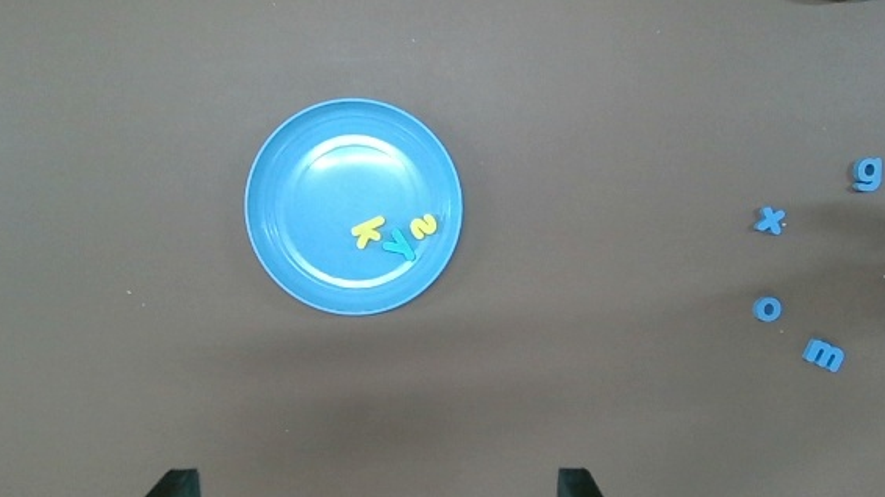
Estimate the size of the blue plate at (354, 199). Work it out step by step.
True size ≈ 19.7 cm
Opposite edges: (246, 207), (462, 207)
Size in the image = 462 - 246 = 216 px
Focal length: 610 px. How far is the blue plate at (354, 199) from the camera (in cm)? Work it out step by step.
Depth = focal length × true size / size in the image = 610 × 19.7 / 216 = 55.6 cm
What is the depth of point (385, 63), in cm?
56.5
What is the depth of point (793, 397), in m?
0.616
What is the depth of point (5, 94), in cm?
55.4
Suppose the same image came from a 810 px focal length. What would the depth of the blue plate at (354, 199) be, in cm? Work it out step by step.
Depth = focal length × true size / size in the image = 810 × 19.7 / 216 = 73.9 cm
